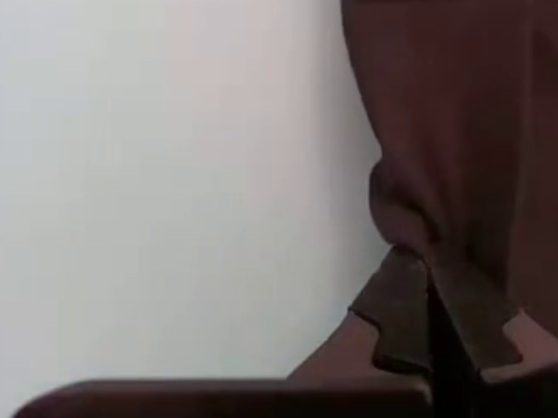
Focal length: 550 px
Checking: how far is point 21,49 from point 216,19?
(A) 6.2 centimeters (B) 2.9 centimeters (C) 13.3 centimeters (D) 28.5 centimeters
A
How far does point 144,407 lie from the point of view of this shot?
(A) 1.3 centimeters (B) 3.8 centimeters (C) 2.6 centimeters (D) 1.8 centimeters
B
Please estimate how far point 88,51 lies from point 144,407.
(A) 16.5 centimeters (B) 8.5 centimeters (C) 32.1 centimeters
A
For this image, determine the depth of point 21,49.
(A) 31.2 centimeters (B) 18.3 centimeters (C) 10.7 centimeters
B
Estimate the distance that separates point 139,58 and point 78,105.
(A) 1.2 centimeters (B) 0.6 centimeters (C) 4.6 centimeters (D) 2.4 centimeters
D
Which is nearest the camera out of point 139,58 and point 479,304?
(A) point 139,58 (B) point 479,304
B
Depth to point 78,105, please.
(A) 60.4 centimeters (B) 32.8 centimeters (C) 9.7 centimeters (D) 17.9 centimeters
D
